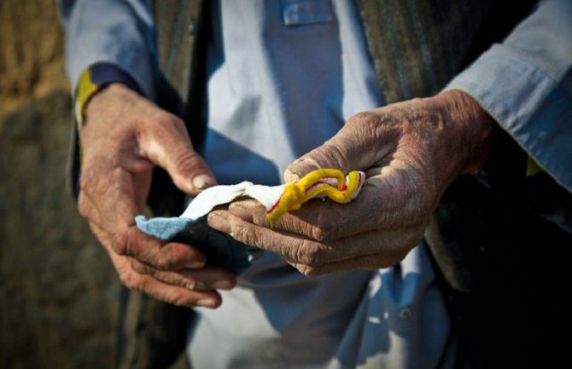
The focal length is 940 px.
further back: the surface at (557, 140) or the surface at (327, 249) = the surface at (557, 140)
lens-to-surface at (459, 282) distance = 51 cm
the blue fabric scrap at (201, 239) camera range = 48 cm
measured distance the surface at (201, 294) to the blue fabric scrap at (201, 239) = 5 cm
